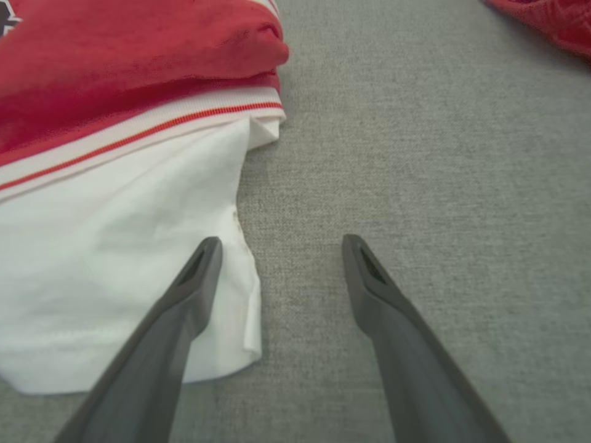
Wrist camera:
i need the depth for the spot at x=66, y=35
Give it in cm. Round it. around 10 cm
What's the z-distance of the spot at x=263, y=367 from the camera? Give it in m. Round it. around 0.09 m
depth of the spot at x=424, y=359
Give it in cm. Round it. around 7 cm
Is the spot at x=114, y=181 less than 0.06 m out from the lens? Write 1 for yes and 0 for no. 0
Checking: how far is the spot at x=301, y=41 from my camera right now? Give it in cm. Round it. around 17 cm
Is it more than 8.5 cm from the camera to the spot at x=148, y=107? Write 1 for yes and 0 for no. 1
